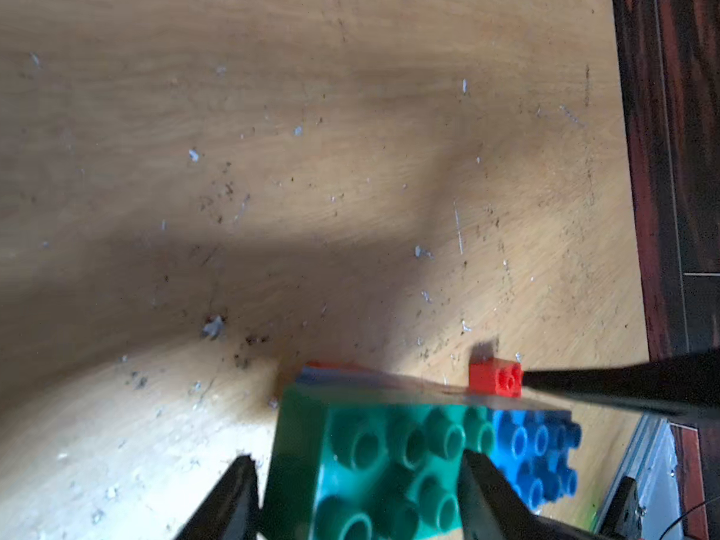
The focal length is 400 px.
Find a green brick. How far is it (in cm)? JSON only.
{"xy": [360, 490], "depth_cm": 8.7}
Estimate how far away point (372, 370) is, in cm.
19.5
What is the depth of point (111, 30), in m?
0.123
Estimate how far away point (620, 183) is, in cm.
48.0
